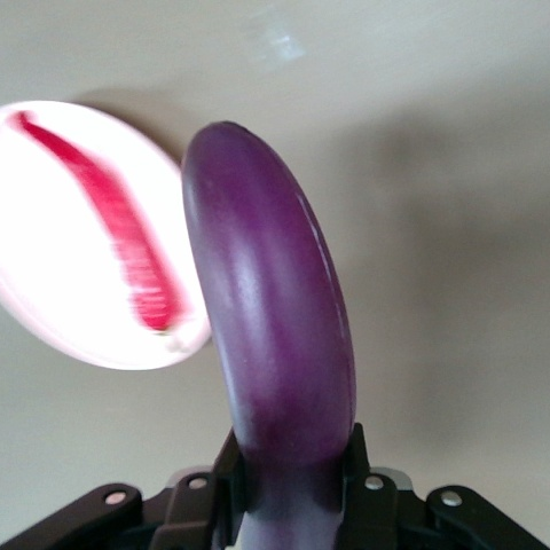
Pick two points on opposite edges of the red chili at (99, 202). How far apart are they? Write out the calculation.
Actual size ≈ 14.7 cm
Opposite edges: (57, 134), (175, 324)
Apparent size = √((175 - 57)² + (324 - 134)²) = 224 px
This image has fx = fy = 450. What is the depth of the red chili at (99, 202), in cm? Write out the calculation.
Distance = focal length × actual size / apparent size = 450 × 14.7 / 224 = 29.5 cm
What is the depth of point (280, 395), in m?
0.12
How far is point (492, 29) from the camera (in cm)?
21.7
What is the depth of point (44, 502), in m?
0.51
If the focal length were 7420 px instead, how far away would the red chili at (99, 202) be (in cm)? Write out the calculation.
Distance = focal length × actual size / apparent size = 7420 × 14.7 / 224 = 486.9 cm
